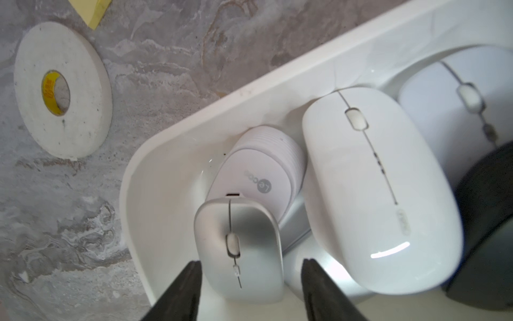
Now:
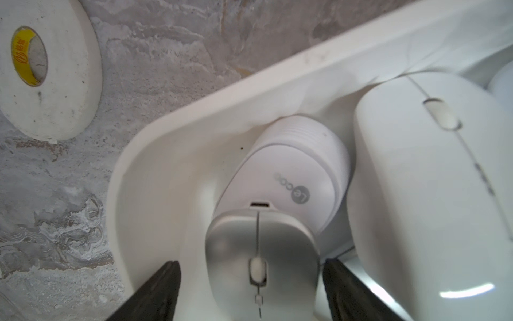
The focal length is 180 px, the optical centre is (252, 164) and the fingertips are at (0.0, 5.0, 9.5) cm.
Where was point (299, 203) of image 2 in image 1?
[264, 192]
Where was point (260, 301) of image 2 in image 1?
[237, 270]
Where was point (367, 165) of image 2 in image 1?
[309, 160]
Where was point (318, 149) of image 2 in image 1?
[275, 150]
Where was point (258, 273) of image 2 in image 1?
[233, 246]
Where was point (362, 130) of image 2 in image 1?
[305, 134]
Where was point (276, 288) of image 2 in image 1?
[248, 258]
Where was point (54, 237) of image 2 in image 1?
[74, 241]
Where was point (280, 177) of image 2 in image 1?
[248, 173]
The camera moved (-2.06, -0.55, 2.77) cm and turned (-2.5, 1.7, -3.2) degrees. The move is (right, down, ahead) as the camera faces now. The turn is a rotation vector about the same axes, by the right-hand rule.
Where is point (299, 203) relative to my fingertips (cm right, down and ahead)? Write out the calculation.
Match in image 1: (264, 192)
Lens distortion: small
Corrected for the turn = (264, 192) rotated by (2.5, -1.7, 3.2) degrees = (257, 184)
Disparity in x = 257 - 299 = -42 px
Pixels from centre = 257 - 252 = 5 px
Depth = (focal length * move right - pixels from centre * move ahead) / disparity = (180 * (-2.06) - 5 * 2.77) / (-42) = (-370.8 - 13.85) / (-42) = -384.65 / (-42) = 9.2 cm
Right of the camera = (x - centre x) * depth / focal length = (299 - 252) * 9.2 / 180 = 2.4 cm
Down from the camera = (y - centre y) * depth / focal length = (203 - 164) * 9.2 / 180 = 2.0 cm
Offset = (right, down, depth) - fingertips = (2.4, 2.0, 9.2) - (0.0, 5.0, 9.5) = (2.4, -3.0, -0.3) cm
Would the fingertips close on that exact spot? no
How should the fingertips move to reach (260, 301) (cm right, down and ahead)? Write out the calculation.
Match in image 1: (237, 270)
Lens distortion: small
Corrected for the turn = (237, 270) rotated by (2.5, -1.7, 3.2) degrees = (226, 259)
Disparity in y = 259 - 301 = -42 px
Pixels from centre = 259 - 164 = 95 px
Depth = (focal length * move down - pixels from centre * move ahead) / disparity = (180 * (-0.55) - 95 * 2.77) / (-42) = (-99 - 263.15) / (-42) = -362.15 / (-42) = 8.6 cm
Right of the camera ≈ 0.4 cm
Down from the camera ≈ 6.1 cm
Offset = (right, down, depth) - fingertips = (0.4, 6.1, 8.6) - (0.0, 5.0, 9.5) = (0.4, 1.1, -0.9) cm
Would the fingertips close on that exact spot? yes
